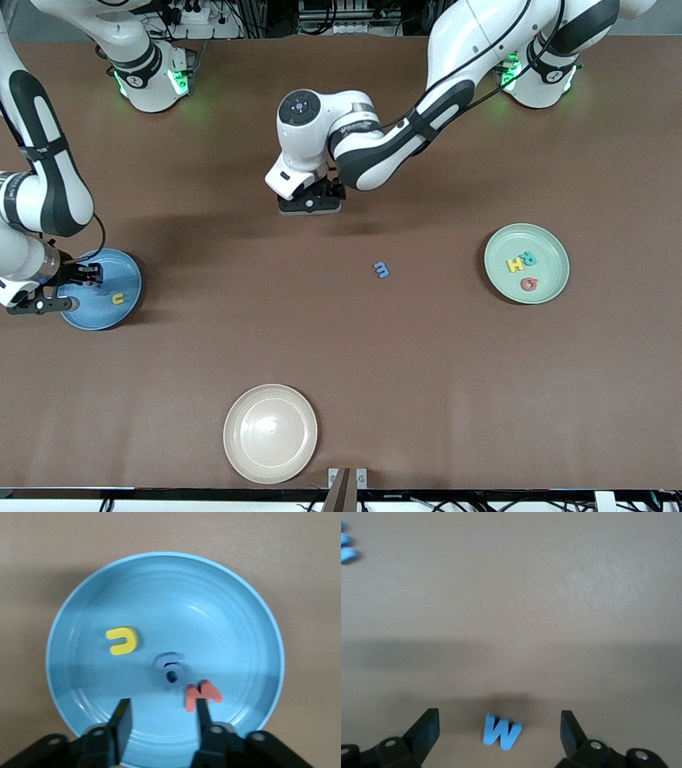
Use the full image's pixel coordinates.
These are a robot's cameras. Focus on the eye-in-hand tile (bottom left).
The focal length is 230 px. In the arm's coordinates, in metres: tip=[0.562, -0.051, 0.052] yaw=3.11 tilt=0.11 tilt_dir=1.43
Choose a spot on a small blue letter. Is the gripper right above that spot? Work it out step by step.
Small blue letter: at (170, 670)
Where the gripper would land: (167, 679)
Offset right in the picture ~ 0.004 m
Offset up in the picture ~ 0.008 m
Picture right, in the arm's axes = (cos(yaw), sin(yaw)) = (cos(3.11), sin(3.11)) = (-1.000, 0.032)
Picture up, in the arm's axes = (-sin(yaw), cos(yaw)) = (-0.032, -1.000)
Move = offset right * picture right + offset up * picture up = 0.004 * (-1.000, 0.032) + 0.008 * (-0.032, -1.000) = (-0.004, -0.008) m
New position = tip + move = (0.562, -0.051) + (-0.004, -0.008) = (0.558, -0.059) m
Distance to move = sqrt((-0.004)**2 + (-0.008)**2) = 0.009 m
Lined up (within 0.02 m)? 0.009 < 0.02, so yes
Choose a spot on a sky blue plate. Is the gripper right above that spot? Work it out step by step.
Sky blue plate: at (225, 617)
Where the gripper would land: (167, 679)
Offset right in the picture ~ 0.052 m
Offset up in the picture ~ 0.055 m
Picture right, in the arm's axes = (cos(yaw), sin(yaw)) = (cos(3.11), sin(3.11)) = (-1.000, 0.032)
Picture up, in the arm's axes = (-sin(yaw), cos(yaw)) = (-0.032, -1.000)
Move = offset right * picture right + offset up * picture up = 0.052 * (-1.000, 0.032) + 0.055 * (-0.032, -1.000) = (-0.054, -0.053) m
New position = tip + move = (0.562, -0.051) + (-0.054, -0.053) = (0.508, -0.104) m
Distance to move = sqrt((-0.054)**2 + (-0.053)**2) = 0.076 m
Lined up (within 0.02 m)? 0.076 >= 0.02, so no
